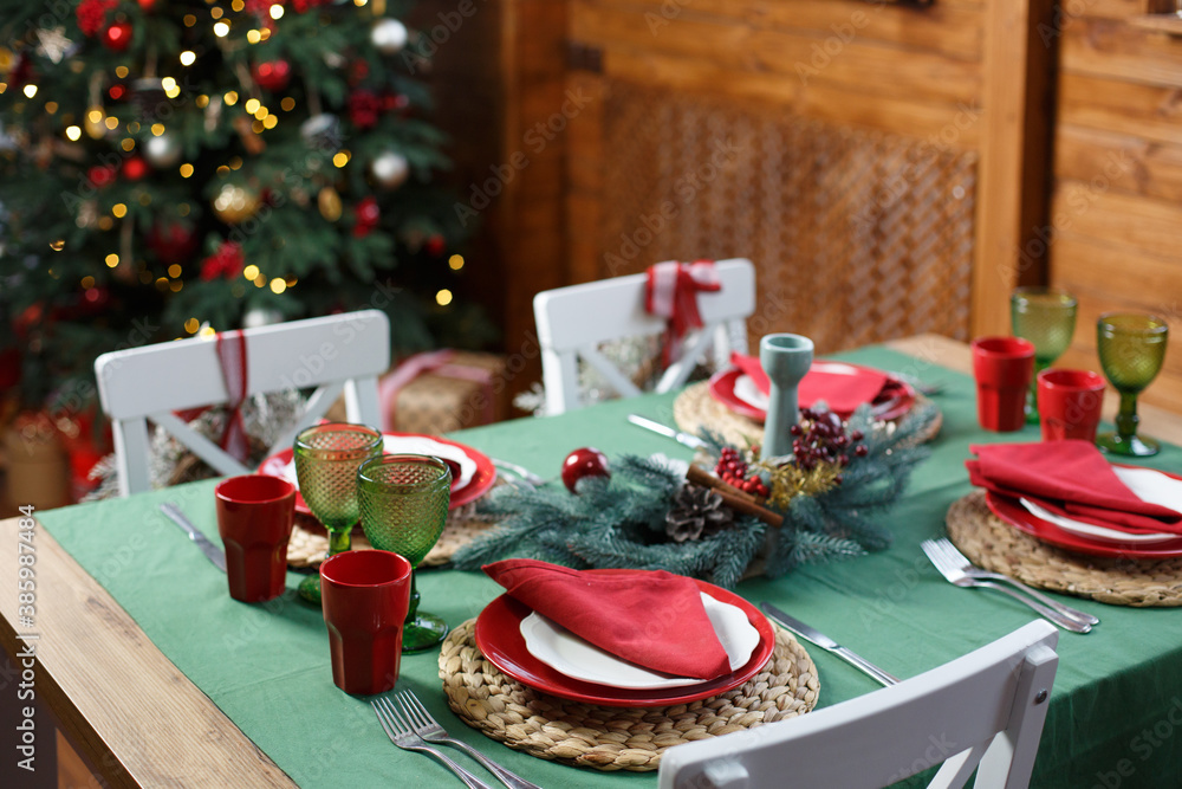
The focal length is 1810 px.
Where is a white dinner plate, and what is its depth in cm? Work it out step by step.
Pixel: (625, 672)
Edge pixels: (533, 655), (758, 641)
Span in the image = sqrt((758 - 533)**2 + (655 - 641)**2) = 225 px
Real span ~ 20.9 cm
Depth = focal length * real span / span in the image = 1810 * 20.9 / 225 = 168.1 cm
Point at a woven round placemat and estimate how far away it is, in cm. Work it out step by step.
Pixel: (617, 723)
Edge pixels: (454, 709), (816, 702)
Span in the image = sqrt((816 - 454)**2 + (709 - 702)**2) = 362 px
Real span ~ 32.6 cm
Depth = focal length * real span / span in the image = 1810 * 32.6 / 362 = 163.0 cm
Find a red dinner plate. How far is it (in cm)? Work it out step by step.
Pixel: (564, 686)
Edge pixels: (481, 651), (765, 663)
Span in the image = sqrt((765 - 481)**2 + (663 - 651)**2) = 284 px
Real span ~ 26.2 cm
Depth = focal length * real span / span in the image = 1810 * 26.2 / 284 = 167.0 cm
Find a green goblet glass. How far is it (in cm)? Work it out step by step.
Pixel: (407, 523)
Edge pixels: (397, 454), (423, 648)
Span in the image = sqrt((423 - 397)**2 + (648 - 454)**2) = 196 px
Real span ~ 18.8 cm
Depth = focal length * real span / span in the image = 1810 * 18.8 / 196 = 173.6 cm
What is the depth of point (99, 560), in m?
1.962
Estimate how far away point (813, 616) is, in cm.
184.1
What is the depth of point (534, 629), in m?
1.714
